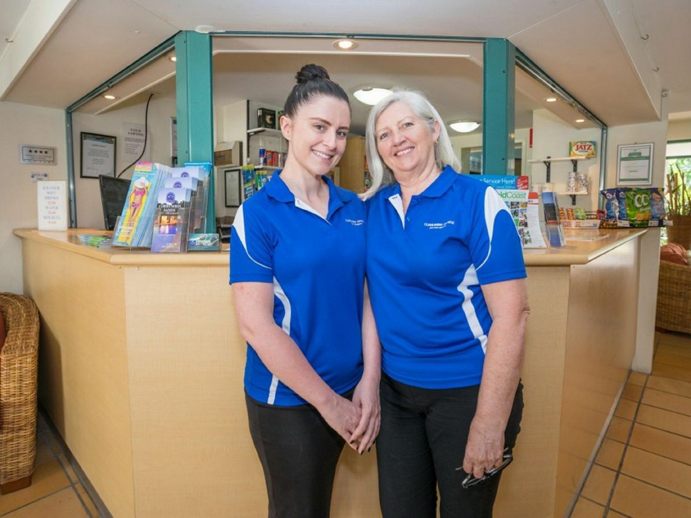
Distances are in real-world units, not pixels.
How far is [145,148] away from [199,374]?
2.84m

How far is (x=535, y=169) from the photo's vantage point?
15.6ft

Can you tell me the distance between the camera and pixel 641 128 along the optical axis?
154 inches

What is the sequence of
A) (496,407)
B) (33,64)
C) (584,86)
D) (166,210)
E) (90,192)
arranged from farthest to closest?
(90,192) → (584,86) → (33,64) → (166,210) → (496,407)

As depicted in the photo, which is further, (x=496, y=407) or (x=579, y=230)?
(x=579, y=230)

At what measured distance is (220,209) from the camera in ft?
15.3

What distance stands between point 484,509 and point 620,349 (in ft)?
8.33

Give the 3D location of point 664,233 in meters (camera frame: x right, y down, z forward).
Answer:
(5.03, -0.40, 7.10)

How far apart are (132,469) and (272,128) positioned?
11.2 feet

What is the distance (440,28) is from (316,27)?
55cm

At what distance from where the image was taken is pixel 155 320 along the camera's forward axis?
1.50 metres

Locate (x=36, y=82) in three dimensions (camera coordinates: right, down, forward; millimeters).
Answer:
(-1828, -1047, 2625)

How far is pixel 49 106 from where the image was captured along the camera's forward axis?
3177 millimetres

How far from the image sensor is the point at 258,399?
1.10m

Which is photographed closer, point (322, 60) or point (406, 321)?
point (406, 321)

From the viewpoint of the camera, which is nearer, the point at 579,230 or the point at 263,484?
the point at 263,484

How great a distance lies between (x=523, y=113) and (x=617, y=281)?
2694 mm

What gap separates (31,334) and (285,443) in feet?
6.08

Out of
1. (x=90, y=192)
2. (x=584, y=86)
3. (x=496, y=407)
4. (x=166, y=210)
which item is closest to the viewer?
(x=496, y=407)

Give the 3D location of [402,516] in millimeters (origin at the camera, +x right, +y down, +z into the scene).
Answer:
(152, 687, 1194)

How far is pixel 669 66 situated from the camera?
318 cm

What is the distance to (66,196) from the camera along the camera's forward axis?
9.05ft

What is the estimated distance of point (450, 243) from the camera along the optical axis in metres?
1.05
